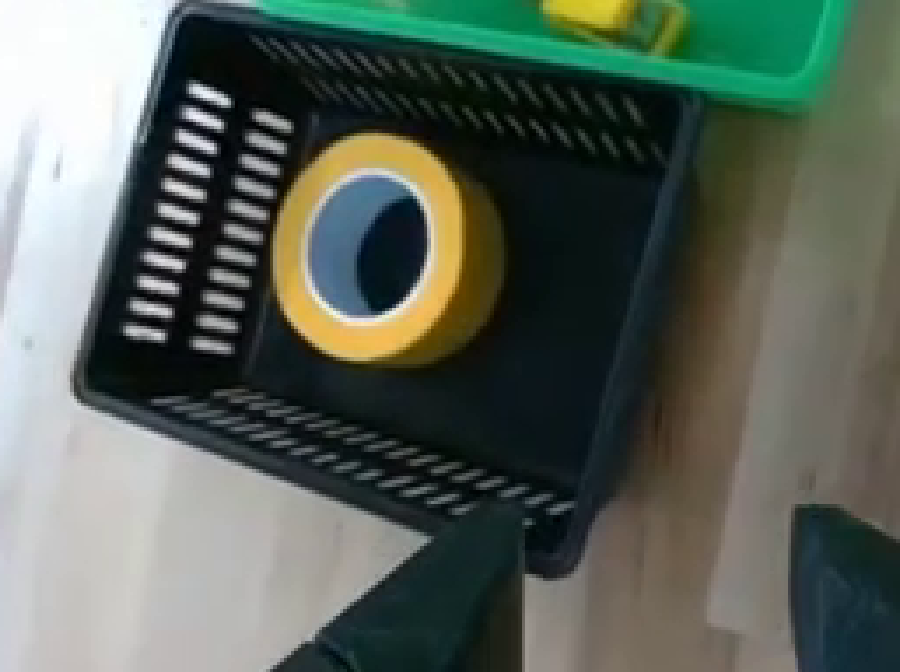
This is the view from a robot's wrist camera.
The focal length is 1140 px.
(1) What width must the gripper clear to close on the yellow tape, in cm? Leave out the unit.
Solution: 6.5
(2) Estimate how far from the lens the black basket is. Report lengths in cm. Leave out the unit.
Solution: 31.3
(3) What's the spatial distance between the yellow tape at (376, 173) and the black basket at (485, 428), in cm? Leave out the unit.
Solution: 7.5
